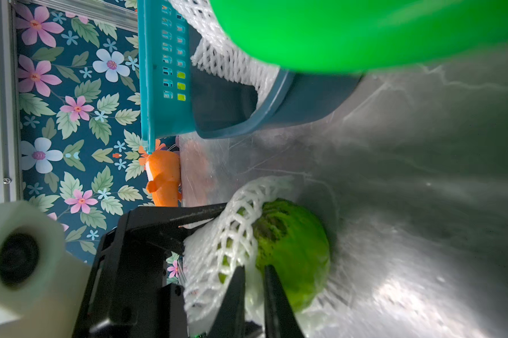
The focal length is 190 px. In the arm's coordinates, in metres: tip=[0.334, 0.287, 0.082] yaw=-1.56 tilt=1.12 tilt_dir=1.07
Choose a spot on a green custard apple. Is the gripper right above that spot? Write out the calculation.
Green custard apple: pixel (295, 251)
Spot straight below the gripper: (255, 274)
Offset right in the image ≈ 0.002 m
Offset up in the image ≈ 0.007 m
Image right, in the arm's axes = (cos(yaw), sin(yaw)) = (cos(-1.56), sin(-1.56)) = (0.011, -1.000)
Image up, in the arm's axes = (-sin(yaw), cos(yaw)) = (1.000, 0.011)
Move = offset right × image right + offset up × image up = 0.002 × (0.011, -1.000) + 0.007 × (1.000, 0.011) = (0.007, -0.002) m
Goal = tip + move = (0.334, 0.287) + (0.007, -0.002) = (0.341, 0.285) m
Length of the move = √(0.007² + (-0.002)²) = 0.007 m
Lined up (within 0.02 m)? 0.007 < 0.02, so yes
